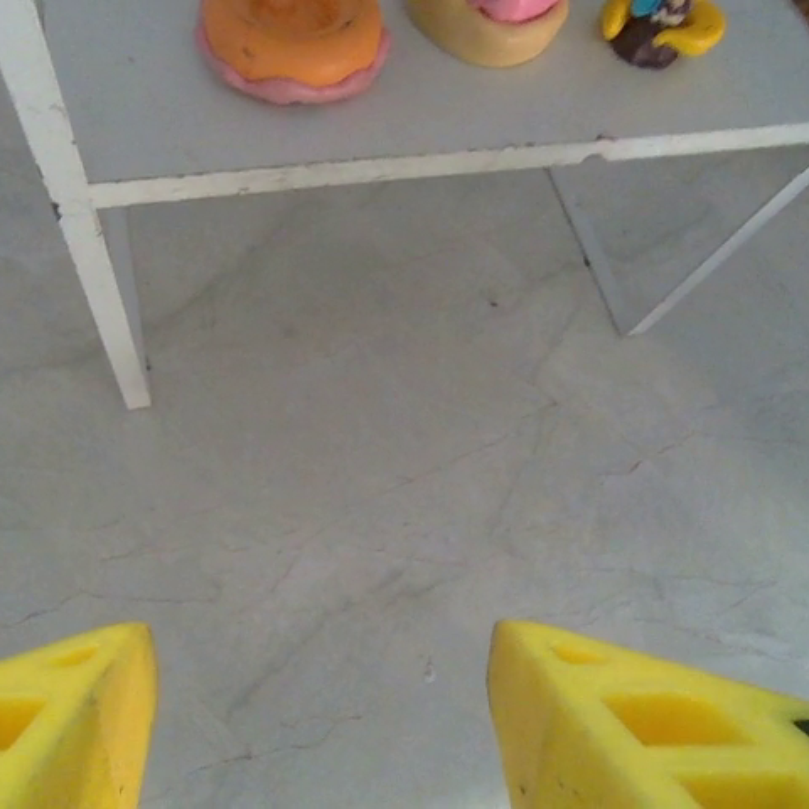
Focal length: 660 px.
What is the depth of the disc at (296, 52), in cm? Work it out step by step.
Actual span ≈ 5.8 cm
Endpoints: (203, 52), (385, 52)
Apparent span = 385 − 203 = 182 px
Distance = focal length × actual span ÷ apparent span = 660 × 5.8 ÷ 182 = 21.0 cm
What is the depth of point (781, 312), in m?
0.41
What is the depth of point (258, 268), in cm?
37.8
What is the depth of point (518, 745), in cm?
8.1
